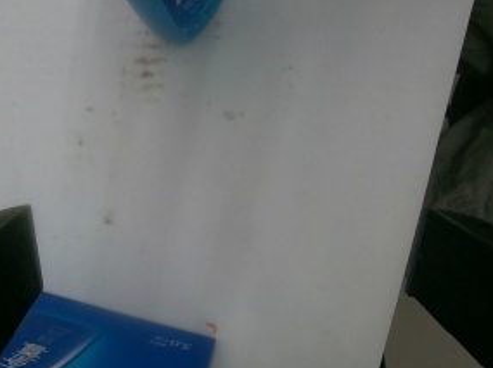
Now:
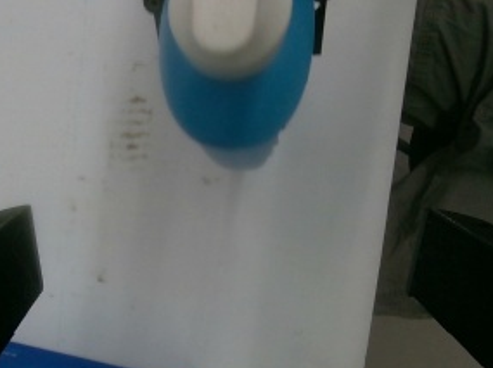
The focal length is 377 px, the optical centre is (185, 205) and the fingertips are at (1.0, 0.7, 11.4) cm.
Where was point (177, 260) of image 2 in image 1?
[191, 203]
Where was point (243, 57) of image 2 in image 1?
out of view
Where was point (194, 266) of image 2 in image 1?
[210, 212]
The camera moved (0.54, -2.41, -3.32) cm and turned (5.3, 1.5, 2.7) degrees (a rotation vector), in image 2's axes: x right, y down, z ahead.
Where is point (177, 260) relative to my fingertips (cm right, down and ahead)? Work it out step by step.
In image 1: (191, 203)
Lens distortion: small
Corrected for the turn = (191, 203) rotated by (-5.3, -1.5, -2.7) degrees = (182, 238)
Shift in y = 238 - 260 = -22 px
Pixels from centre = 238 - 205 = 33 px
Depth = (focal length * move down - pixels from centre * move ahead) / shift = (377 * (-2.41) - 33 * (-3.32)) / (-22) = (-908.57 - (-109.56)) / (-22) = -799.01 / (-22) = 36.3 cm
Right of the camera = (x - centre x) * depth / focal length = (177 - 185) * 36.3 / 377 = -0.8 cm
Down from the camera = (y - centre y) * depth / focal length = (260 - 205) * 36.3 / 377 = 5.3 cm
From the fingertips = (right, down, depth) - fingertips = (-0.8, 5.3, 36.3) - (1.0, 0.7, 11.4) = (-1.8, 4.6, 24.9) cm
Would the fingertips close on that exact spot? no
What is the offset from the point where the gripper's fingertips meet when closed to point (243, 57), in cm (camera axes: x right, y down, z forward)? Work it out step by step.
In image 1: out of view, so can't triangulate
Depth ~ 9.6 cm
Right of the camera = (x - centre x) * depth / focal length = (243 - 185) * 9.6 / 377 = 1.5 cm
Down from the camera = (y - centre y) * depth / focal length = (57 - 205) * 9.6 / 377 = -3.8 cm
From the fingertips = (right, down, depth) - fingertips = (1.5, -3.8, 9.6) - (1.0, 0.7, 11.4) = (0.5, -4.5, -1.8) cm
Would the fingertips close on that exact spot? no
